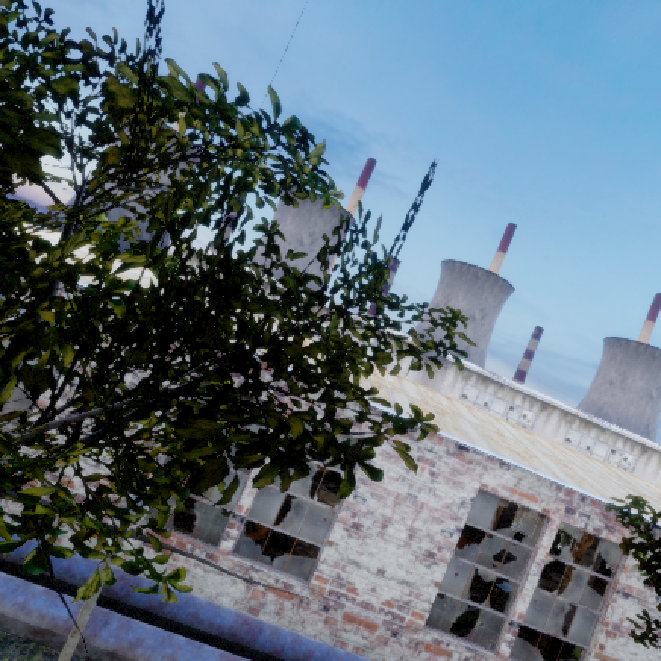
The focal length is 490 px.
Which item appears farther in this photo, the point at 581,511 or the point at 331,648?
the point at 581,511

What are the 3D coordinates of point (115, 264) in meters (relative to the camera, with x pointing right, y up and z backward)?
(-5.85, 1.83, -14.53)

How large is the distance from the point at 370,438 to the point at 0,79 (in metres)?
3.12

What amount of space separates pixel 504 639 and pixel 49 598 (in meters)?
8.46

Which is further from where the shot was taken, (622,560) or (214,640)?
(622,560)

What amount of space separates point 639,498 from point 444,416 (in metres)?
6.16

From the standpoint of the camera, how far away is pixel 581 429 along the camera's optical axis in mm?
31775

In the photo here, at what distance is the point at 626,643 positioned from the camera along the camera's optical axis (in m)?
9.76

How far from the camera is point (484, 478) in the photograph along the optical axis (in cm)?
997

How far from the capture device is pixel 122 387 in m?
5.71

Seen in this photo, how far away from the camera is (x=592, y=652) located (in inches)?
385

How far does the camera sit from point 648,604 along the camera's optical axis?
978 centimetres

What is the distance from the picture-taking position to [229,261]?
3010 millimetres

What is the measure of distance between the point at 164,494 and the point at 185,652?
3432 mm

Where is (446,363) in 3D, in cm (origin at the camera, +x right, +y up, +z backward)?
(846, -236, -3378)

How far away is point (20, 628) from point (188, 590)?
5.38 m

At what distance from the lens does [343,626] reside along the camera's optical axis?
32.6 feet

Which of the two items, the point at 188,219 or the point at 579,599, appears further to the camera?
the point at 579,599

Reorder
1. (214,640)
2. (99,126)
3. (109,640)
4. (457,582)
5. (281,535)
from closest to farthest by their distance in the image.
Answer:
1. (99,126)
2. (109,640)
3. (214,640)
4. (281,535)
5. (457,582)

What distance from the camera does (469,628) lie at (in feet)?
36.7

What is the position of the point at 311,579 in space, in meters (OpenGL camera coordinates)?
(-0.31, -5.10, -9.99)

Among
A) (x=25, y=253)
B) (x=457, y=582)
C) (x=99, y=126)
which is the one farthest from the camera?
(x=457, y=582)

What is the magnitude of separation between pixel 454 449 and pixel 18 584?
741 cm
